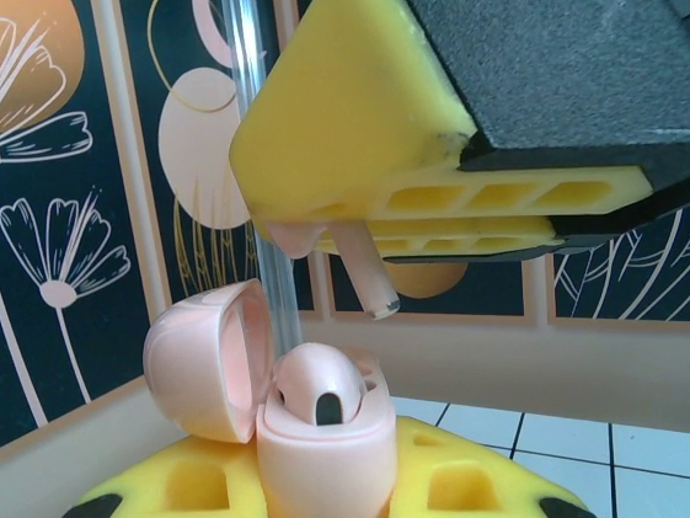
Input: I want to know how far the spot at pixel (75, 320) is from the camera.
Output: 54.5 centimeters.
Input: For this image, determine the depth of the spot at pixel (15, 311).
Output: 48.6 centimeters.
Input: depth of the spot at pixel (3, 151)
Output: 48.0 centimeters.
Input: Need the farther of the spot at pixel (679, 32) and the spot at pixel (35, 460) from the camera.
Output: The spot at pixel (35, 460).
